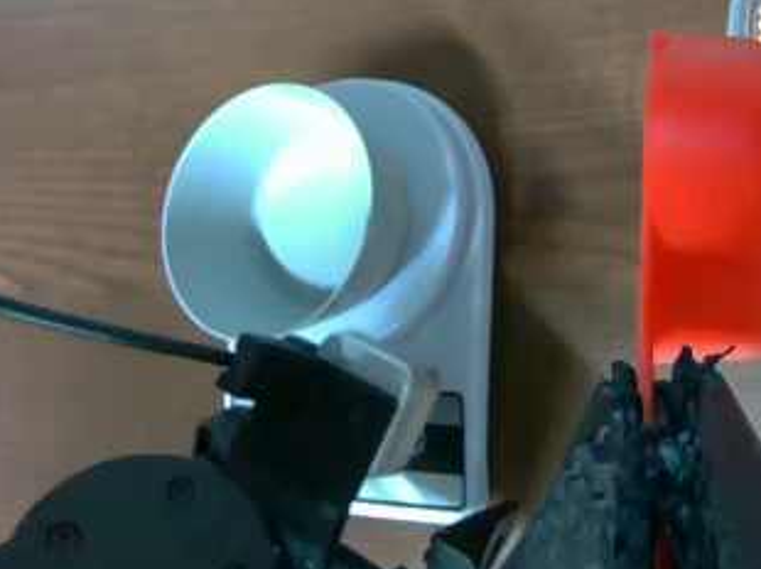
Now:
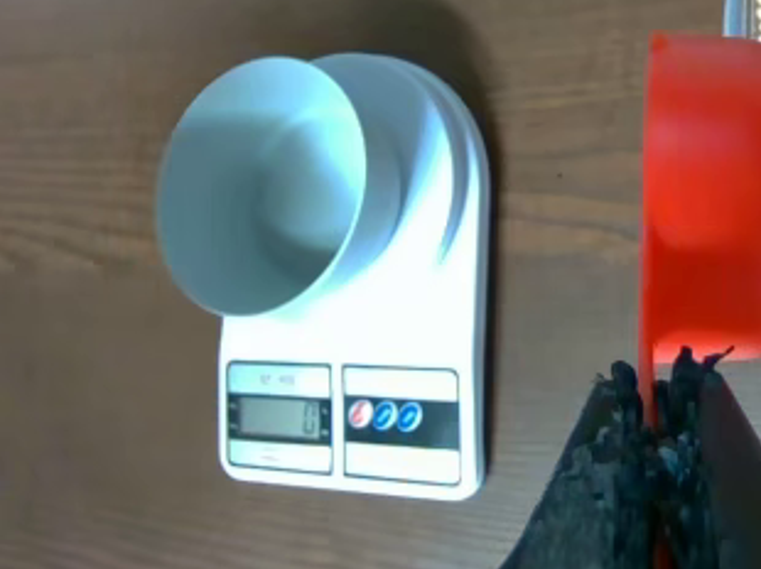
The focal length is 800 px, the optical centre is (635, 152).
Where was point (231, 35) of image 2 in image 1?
[239, 60]
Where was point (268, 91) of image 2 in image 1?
[275, 116]
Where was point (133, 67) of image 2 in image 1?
[141, 91]
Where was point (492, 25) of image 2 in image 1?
[497, 50]
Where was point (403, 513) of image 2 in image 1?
[406, 538]
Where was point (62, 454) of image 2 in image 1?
[65, 478]
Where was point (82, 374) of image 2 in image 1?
[86, 397]
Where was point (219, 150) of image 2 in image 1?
[226, 175]
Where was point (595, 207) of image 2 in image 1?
[599, 231]
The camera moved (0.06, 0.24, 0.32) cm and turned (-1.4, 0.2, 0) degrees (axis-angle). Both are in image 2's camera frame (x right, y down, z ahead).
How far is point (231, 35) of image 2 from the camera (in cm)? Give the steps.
In image 1: (239, 60)
Lens distortion: small
Without the rotation = (239, 60) rotated by (1.4, -0.2, 0) degrees = (234, 40)
Disparity in y = 40 - 35 = 5 px, too small to triangulate
Depth by eye ≈ 49.4 cm
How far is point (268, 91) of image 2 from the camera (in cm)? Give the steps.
In image 1: (275, 116)
Lens distortion: small
Without the rotation = (275, 116) rotated by (1.4, -0.2, 0) degrees = (271, 96)
Disparity in y = 96 - 91 = 5 px, too small to triangulate
Depth by eye ≈ 38.5 cm
